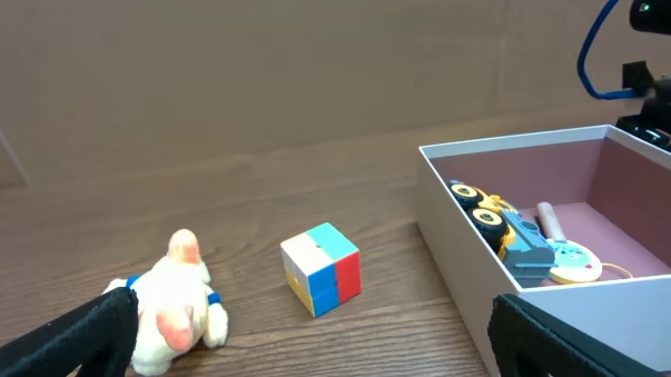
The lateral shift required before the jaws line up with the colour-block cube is 5 mm to the right.
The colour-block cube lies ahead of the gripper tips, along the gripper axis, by 163 mm.
